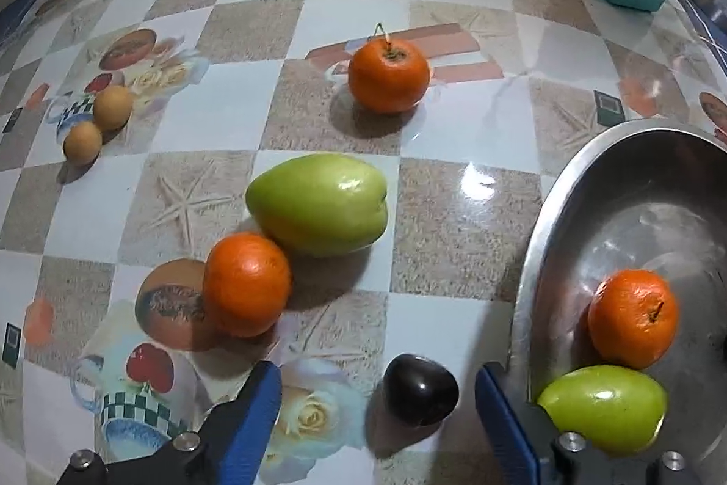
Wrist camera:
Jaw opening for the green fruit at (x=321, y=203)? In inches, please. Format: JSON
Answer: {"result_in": 1.4}
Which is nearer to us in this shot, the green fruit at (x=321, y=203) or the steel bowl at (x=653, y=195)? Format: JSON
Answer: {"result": "green fruit"}
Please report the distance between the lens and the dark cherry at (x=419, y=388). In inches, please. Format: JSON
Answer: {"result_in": 4.7}
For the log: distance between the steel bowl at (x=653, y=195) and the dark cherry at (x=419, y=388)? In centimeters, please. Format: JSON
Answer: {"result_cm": 15.7}
